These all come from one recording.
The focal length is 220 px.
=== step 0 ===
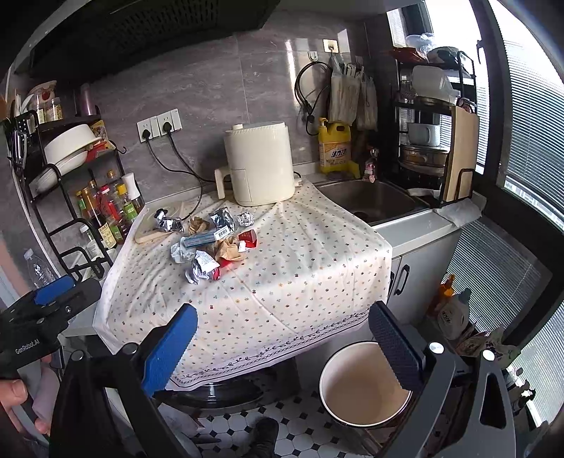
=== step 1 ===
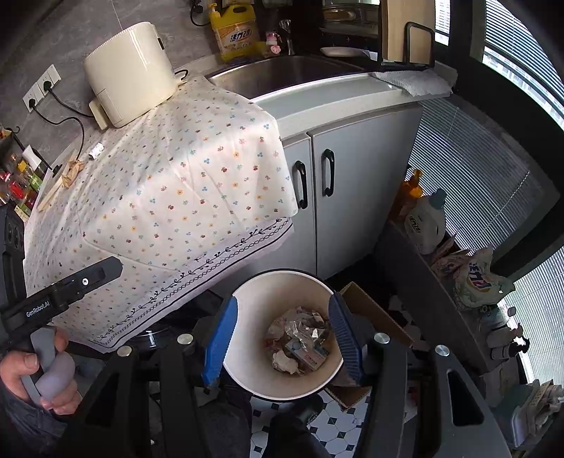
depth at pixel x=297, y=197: 0.41 meters
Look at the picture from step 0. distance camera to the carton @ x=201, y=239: 0.51 meters
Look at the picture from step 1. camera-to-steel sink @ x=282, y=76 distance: 0.53 meters
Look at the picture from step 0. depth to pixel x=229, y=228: 0.56 meters
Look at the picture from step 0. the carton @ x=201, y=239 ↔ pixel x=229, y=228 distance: 0.08 meters
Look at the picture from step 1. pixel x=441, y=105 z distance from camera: 0.40 meters
